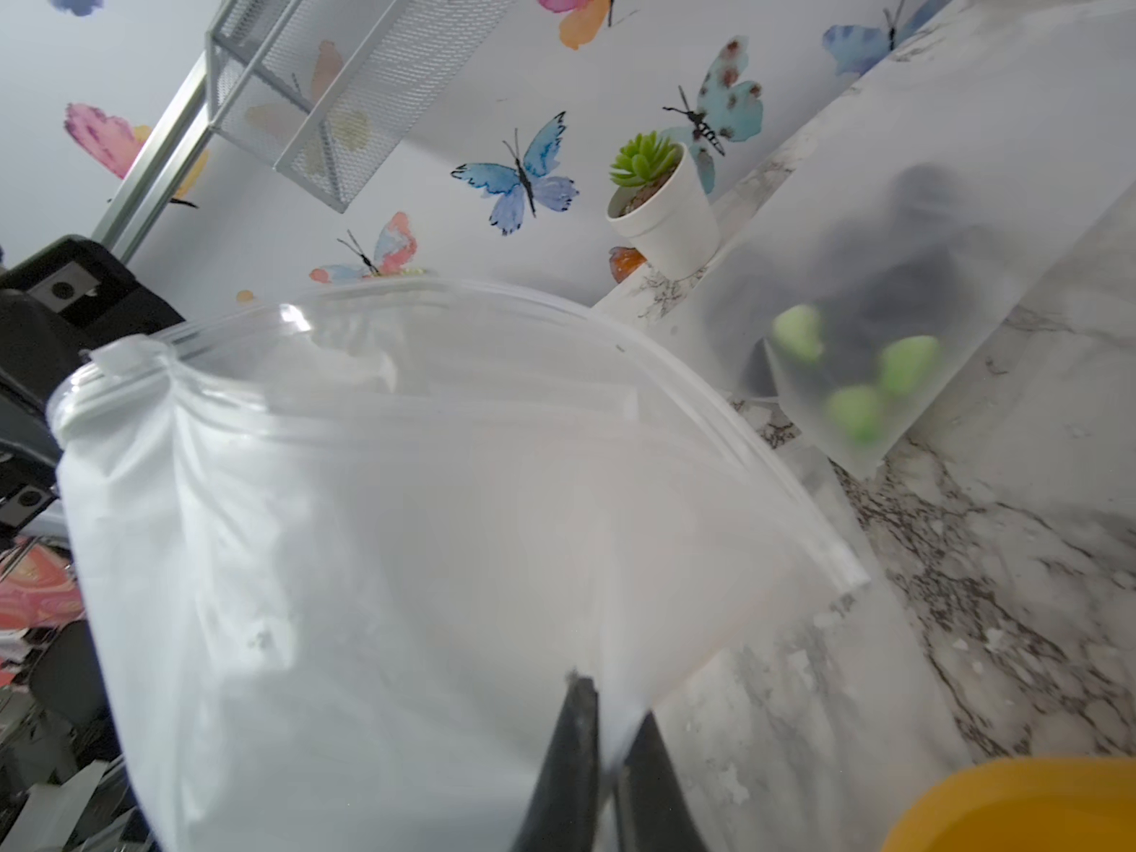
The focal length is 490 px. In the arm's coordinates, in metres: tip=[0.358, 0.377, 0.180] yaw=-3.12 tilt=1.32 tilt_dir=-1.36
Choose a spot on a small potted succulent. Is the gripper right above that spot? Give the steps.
Small potted succulent: at (657, 209)
Spot straight below the gripper: (849, 834)
Error right in the image: about 0.005 m (measured in the arm's xy plane; from this camera angle, the point appears left of the landing spot)
Error up in the image: about 0.396 m
Image right, in the arm's axes = (cos(yaw), sin(yaw)) = (cos(-3.12), sin(-3.12)) = (-1.000, -0.022)
Image up, in the arm's axes = (-sin(yaw), cos(yaw)) = (0.022, -1.000)
Move = error right * image right + error up * image up = 0.005 * (-1.000, -0.022) + 0.396 * (0.022, -1.000) = (0.004, -0.396) m
New position = tip + move = (0.358, 0.377) + (0.004, -0.396) = (0.362, -0.019) m
Length of the move = sqrt(0.004^2 + (-0.396)^2) = 0.396 m
Lined up (within 0.02 m)? 0.396 >= 0.02, so no
